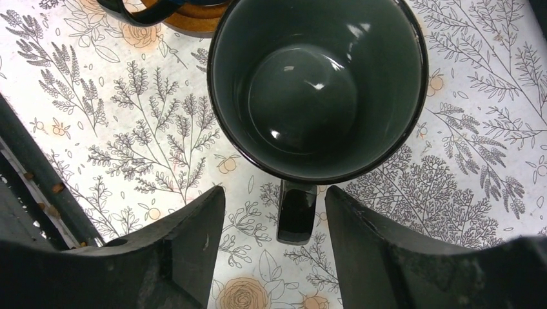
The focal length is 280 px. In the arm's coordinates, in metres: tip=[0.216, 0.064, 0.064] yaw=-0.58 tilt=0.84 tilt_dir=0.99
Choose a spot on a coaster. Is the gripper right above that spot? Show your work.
Coaster: pixel (194, 20)
Going straight down, the gripper lands at: (274, 191)
Gap right in the image: about -0.056 m
Gap up in the image: about 0.114 m
Image right, in the arm's axes = (cos(yaw), sin(yaw)) = (cos(-0.58), sin(-0.58)) = (0.836, -0.548)
Image up, in the arm's axes = (-sin(yaw), cos(yaw)) = (0.548, 0.836)
Move = gap right * image right + gap up * image up = -0.056 * (0.836, -0.548) + 0.114 * (0.548, 0.836) = (0.016, 0.126) m
New position = tip + move = (0.216, 0.064) + (0.016, 0.126) = (0.232, 0.190) m
Length of the move = sqrt(0.016^2 + 0.126^2) = 0.127 m
Lined up (within 0.02 m)? 0.127 >= 0.02, so no
